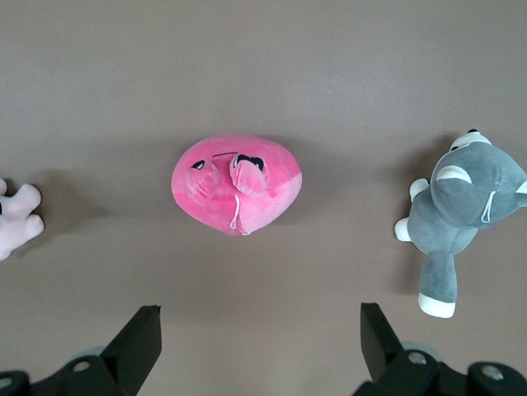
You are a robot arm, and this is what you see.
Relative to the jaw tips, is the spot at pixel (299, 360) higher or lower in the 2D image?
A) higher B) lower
B)
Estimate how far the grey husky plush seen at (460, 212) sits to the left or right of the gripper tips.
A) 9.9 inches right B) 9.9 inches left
A)
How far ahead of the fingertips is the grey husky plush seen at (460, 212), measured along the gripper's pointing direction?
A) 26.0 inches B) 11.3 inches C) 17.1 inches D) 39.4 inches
B)
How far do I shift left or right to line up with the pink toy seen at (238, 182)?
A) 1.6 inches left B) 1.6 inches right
A)
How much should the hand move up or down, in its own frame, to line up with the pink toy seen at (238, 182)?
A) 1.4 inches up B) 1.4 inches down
A)
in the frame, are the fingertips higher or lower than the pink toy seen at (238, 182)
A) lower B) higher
A)
